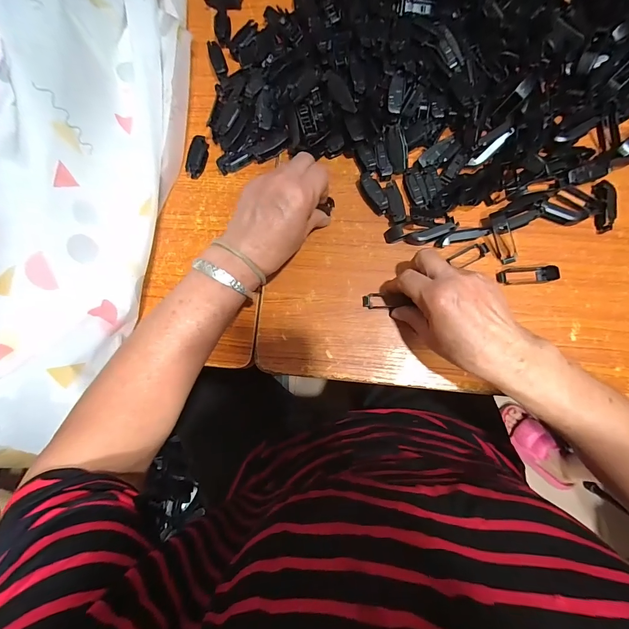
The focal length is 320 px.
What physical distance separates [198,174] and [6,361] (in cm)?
28.2

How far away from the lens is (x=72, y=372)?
305mm

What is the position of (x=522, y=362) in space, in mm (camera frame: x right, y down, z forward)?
(164, 38, 257)

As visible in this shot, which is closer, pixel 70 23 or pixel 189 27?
pixel 70 23

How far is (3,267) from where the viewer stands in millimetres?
315

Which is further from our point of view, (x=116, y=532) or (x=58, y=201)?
(x=58, y=201)

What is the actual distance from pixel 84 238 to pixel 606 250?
0.56m

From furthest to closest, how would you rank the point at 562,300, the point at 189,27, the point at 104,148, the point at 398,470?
the point at 189,27 → the point at 104,148 → the point at 562,300 → the point at 398,470

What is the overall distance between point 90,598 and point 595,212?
1.725 ft

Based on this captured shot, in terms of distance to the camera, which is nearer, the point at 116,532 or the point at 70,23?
the point at 116,532

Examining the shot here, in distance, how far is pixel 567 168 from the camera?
1.143 ft

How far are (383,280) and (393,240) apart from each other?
4.7 cm

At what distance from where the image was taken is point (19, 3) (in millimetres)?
312

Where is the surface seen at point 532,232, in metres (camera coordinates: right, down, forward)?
(0.240, -0.090, 0.358)

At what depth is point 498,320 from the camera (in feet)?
0.87

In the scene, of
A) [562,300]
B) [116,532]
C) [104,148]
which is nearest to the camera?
[116,532]

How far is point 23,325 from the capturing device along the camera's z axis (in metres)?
0.32

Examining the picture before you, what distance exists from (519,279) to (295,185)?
256 millimetres

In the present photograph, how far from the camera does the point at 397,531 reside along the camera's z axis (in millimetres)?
222

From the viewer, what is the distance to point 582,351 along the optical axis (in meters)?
0.33

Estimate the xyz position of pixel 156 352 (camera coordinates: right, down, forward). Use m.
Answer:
(-0.134, 0.032, 0.274)

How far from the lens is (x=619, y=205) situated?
35.4cm

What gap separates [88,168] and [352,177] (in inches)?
11.59
